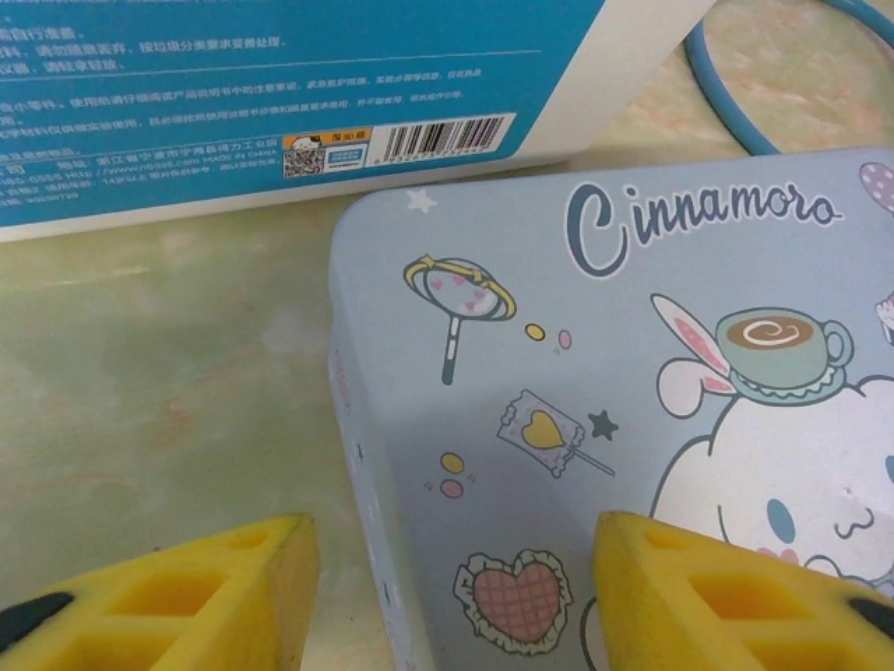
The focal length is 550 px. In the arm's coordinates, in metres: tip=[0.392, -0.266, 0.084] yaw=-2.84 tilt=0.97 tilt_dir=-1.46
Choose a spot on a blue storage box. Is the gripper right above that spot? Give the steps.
Blue storage box: at (281, 84)
Spot straight below the gripper: (453, 506)
Gap right in the image ~ -0.041 m
Gap up in the image ~ 0.096 m
Image right, in the arm's axes = (cos(yaw), sin(yaw)) = (cos(-2.84), sin(-2.84)) = (-0.955, -0.297)
Image up, in the arm's axes = (-sin(yaw), cos(yaw)) = (0.297, -0.955)
Move = gap right * image right + gap up * image up = -0.041 * (-0.955, -0.297) + 0.096 * (0.297, -0.955) = (0.068, -0.080) m
New position = tip + move = (0.392, -0.266) + (0.068, -0.080) = (0.460, -0.346) m
Length of the move = sqrt(0.068**2 + (-0.080)**2) = 0.105 m
Lined up (within 0.02 m)? 0.105 >= 0.02, so no
